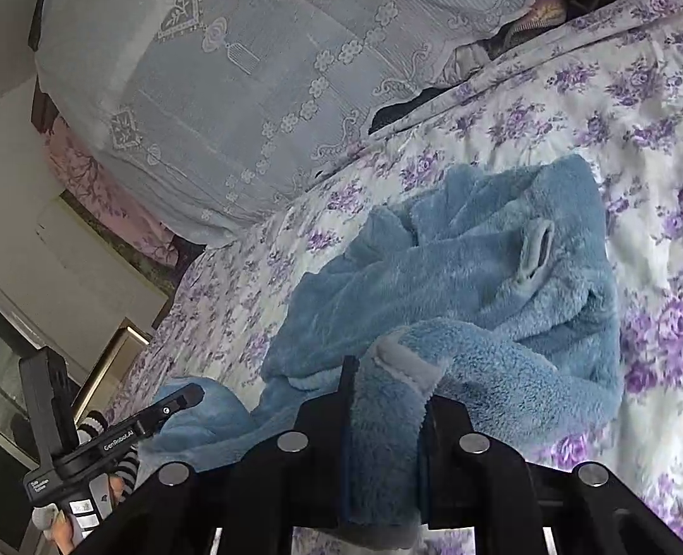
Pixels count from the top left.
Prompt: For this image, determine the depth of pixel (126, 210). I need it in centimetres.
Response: The camera is 157.9 cm from pixel (126, 210).

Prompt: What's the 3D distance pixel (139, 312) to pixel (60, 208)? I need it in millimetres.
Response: My estimate is 695 mm.

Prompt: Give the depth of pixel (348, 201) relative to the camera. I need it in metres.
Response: Pixel (348, 201) sits about 0.634 m away.

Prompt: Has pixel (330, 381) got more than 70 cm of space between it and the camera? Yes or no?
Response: no

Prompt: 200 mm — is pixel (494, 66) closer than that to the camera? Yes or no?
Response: no

